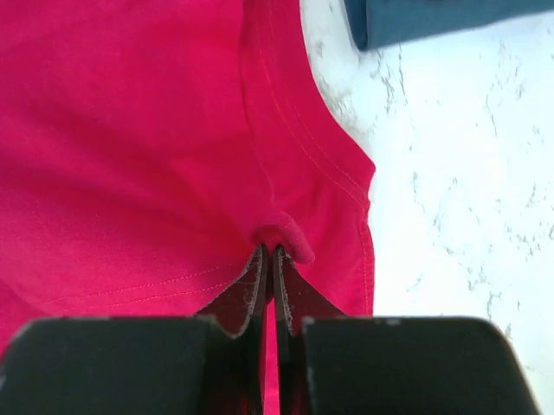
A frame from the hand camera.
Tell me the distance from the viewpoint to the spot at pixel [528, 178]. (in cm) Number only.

24.3

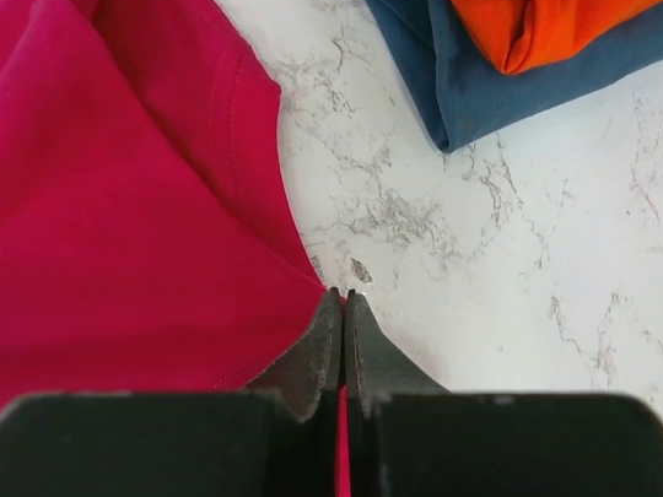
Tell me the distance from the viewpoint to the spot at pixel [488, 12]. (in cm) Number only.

16.8

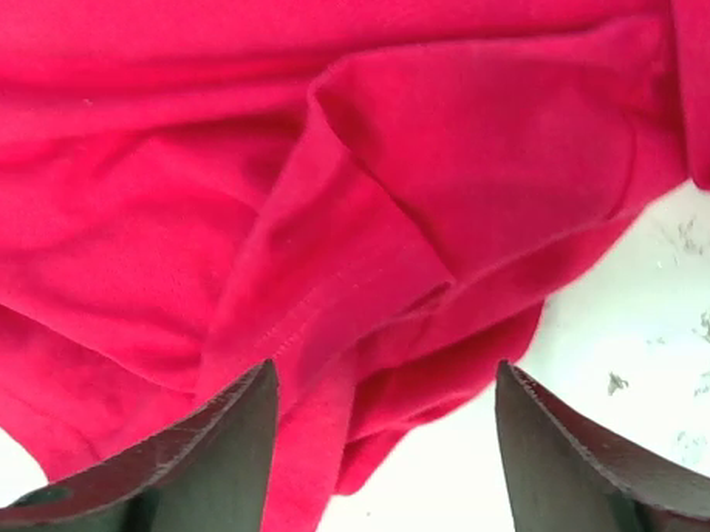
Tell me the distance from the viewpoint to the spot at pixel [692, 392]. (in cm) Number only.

19.5

